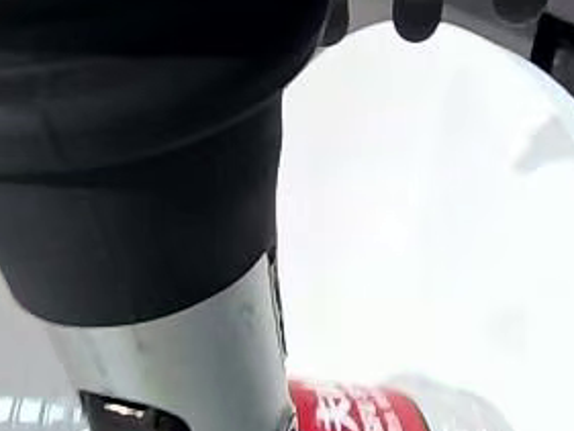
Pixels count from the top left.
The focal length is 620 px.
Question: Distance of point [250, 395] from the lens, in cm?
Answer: about 7.9 centimetres

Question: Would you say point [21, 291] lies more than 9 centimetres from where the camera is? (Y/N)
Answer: N

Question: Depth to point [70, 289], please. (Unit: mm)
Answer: about 64 millimetres

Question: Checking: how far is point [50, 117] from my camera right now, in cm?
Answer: about 5.1 centimetres

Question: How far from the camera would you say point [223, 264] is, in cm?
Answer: about 6.7 centimetres

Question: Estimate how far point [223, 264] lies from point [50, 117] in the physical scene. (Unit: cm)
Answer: about 2.4 centimetres

